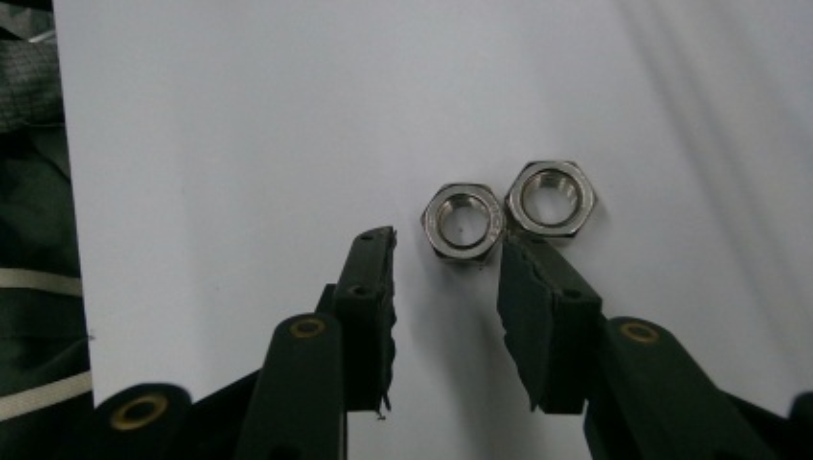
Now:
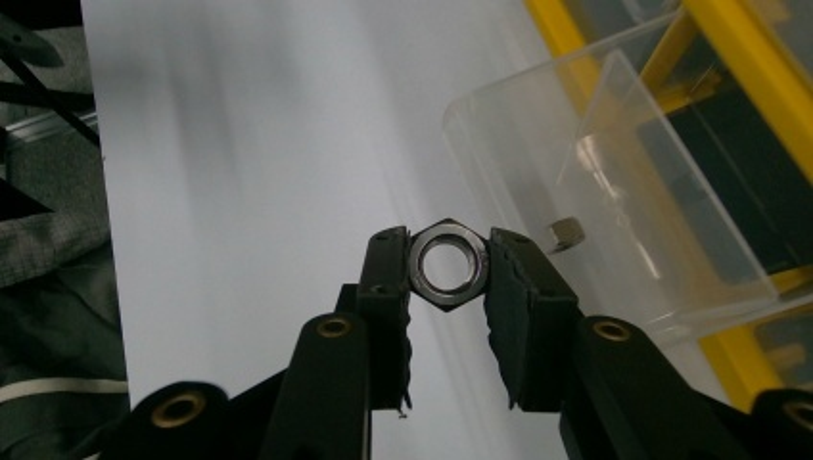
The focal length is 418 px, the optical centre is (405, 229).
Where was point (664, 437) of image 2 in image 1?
on the gripper
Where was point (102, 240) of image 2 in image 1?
hidden
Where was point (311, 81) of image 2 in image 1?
out of view
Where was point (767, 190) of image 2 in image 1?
out of view
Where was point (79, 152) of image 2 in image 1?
hidden
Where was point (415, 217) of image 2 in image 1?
out of view
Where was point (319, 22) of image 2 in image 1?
out of view
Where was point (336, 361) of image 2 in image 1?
on the gripper
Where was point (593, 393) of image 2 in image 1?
on the gripper
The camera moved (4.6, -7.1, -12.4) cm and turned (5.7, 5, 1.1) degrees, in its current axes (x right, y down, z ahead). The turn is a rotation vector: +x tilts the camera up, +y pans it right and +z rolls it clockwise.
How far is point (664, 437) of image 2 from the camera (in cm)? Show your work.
Same point in image 1: it moves with the camera, so can't triangulate
Estimated depth ≈ 4.8 cm
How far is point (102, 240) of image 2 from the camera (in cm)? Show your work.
Same point in image 1: hidden, so can't triangulate
Estimated depth ≈ 38.5 cm
